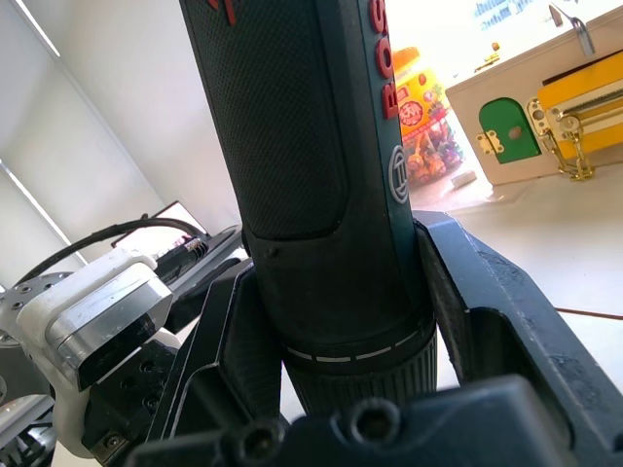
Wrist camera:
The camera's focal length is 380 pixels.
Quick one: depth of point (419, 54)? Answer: 0.560 m.
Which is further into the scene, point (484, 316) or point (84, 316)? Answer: Point (84, 316).
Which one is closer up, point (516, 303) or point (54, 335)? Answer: Point (516, 303).
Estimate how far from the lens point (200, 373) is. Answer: 0.060 m.
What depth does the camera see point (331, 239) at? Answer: 0.066 m.
